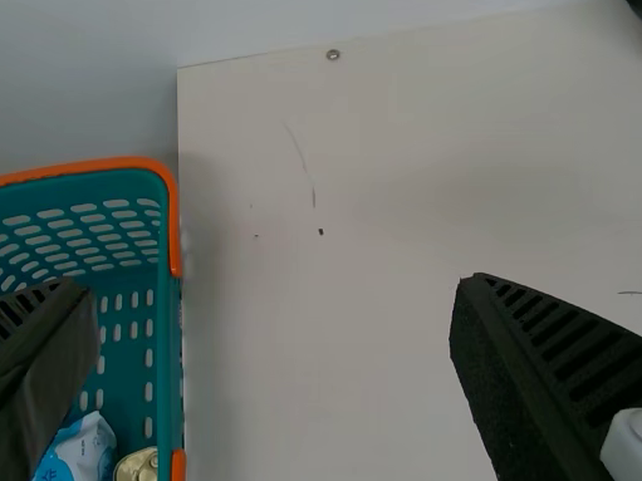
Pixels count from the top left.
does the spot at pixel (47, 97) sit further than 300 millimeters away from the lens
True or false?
True
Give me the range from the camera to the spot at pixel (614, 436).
About 66 millimeters
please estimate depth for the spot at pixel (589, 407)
About 74 millimeters
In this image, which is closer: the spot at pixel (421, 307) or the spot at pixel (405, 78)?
The spot at pixel (421, 307)
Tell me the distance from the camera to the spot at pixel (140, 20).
About 468 millimeters
